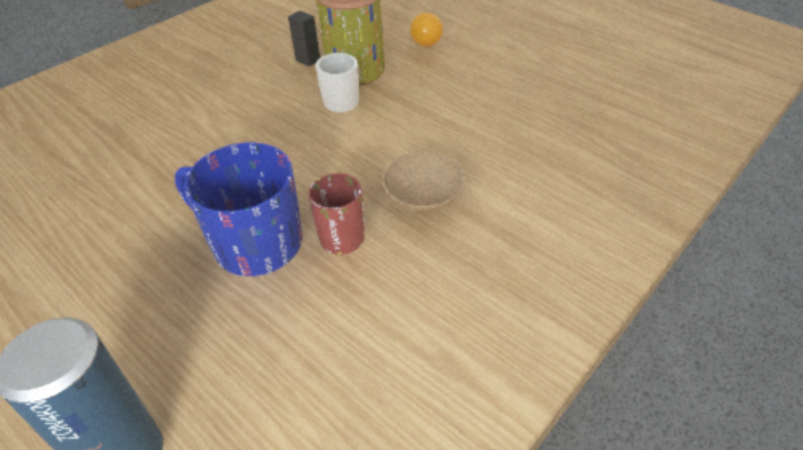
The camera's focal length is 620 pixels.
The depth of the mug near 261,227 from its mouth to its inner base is 3 inches.
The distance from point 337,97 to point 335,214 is 9 inches.
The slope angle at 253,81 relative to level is 0°.
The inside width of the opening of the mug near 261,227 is 3 inches.
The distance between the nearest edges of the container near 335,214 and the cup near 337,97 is 7 inches.
